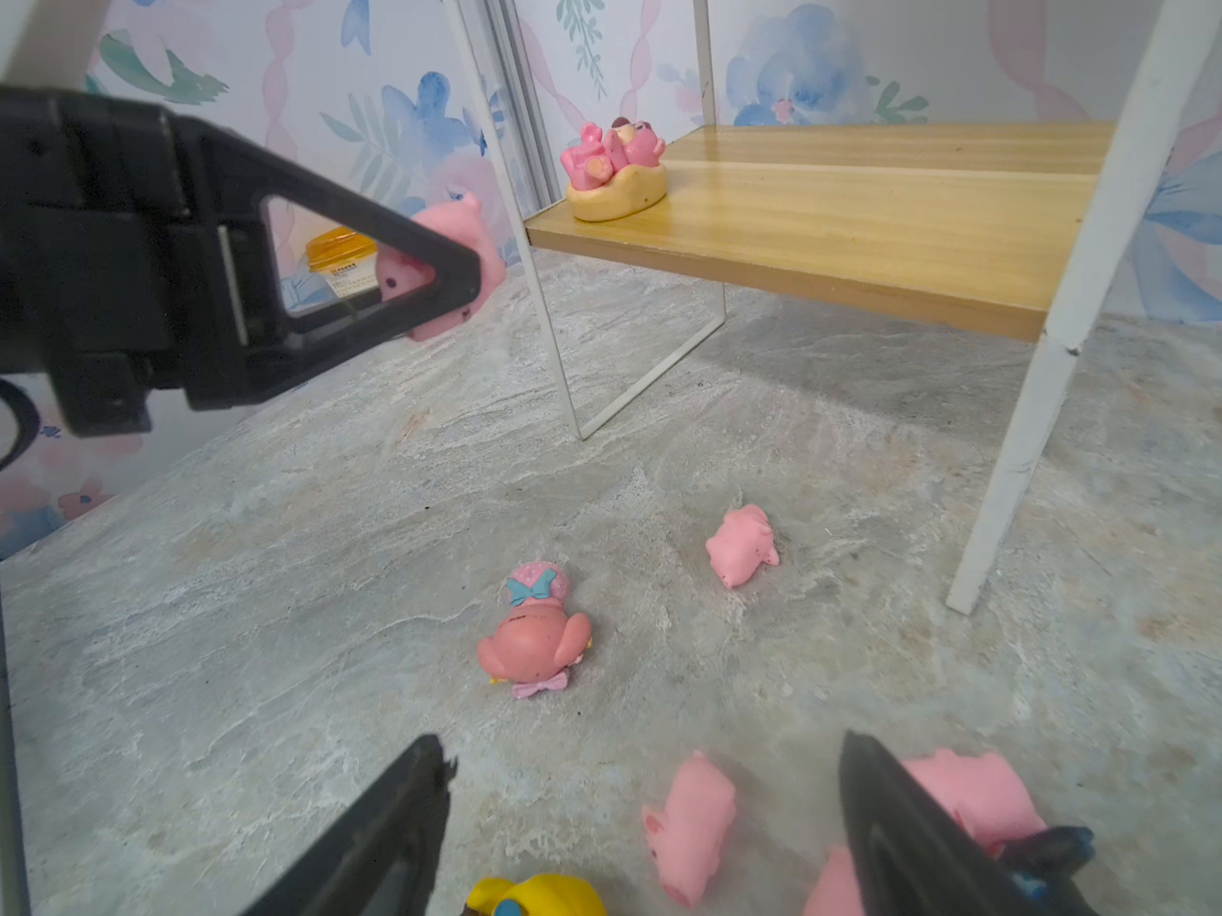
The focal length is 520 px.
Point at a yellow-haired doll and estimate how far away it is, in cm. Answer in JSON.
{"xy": [494, 897], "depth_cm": 19.2}
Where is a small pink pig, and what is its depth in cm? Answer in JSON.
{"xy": [686, 829], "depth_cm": 19.9}
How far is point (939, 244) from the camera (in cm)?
21.1
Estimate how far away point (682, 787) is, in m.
0.212
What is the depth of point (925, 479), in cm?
33.8
